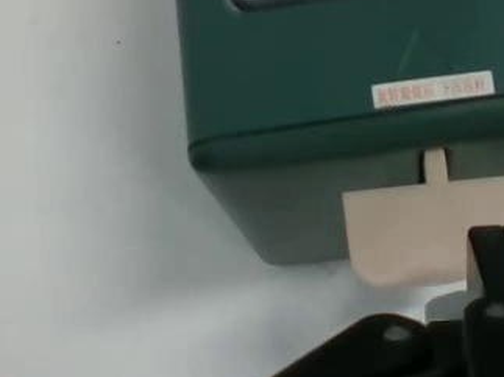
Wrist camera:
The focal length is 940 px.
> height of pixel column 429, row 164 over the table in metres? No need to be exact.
It's 0.14 m up.
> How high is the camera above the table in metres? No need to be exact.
The camera is at 0.38 m.
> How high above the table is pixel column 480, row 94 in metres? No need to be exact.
Its height is 0.16 m.
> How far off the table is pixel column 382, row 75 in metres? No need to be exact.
Its height is 0.16 m.
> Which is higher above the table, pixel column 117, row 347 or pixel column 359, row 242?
Pixel column 359, row 242 is higher.
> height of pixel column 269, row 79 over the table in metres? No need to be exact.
Its height is 0.16 m.
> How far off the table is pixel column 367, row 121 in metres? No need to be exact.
Its height is 0.16 m.
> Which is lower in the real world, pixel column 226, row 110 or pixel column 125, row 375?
Pixel column 125, row 375 is lower.
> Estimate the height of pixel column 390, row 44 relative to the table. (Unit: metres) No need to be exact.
Its height is 0.16 m.
